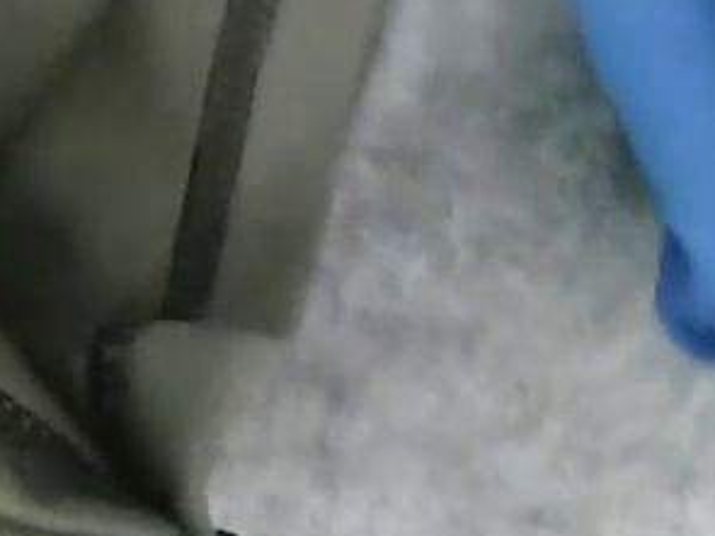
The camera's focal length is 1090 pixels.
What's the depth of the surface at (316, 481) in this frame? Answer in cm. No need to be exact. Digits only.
15
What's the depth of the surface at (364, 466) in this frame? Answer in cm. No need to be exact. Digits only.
15
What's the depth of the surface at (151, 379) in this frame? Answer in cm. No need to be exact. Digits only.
12
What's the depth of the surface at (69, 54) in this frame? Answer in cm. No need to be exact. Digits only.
13
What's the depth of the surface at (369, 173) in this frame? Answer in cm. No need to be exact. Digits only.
14
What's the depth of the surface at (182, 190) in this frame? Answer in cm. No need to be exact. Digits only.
13
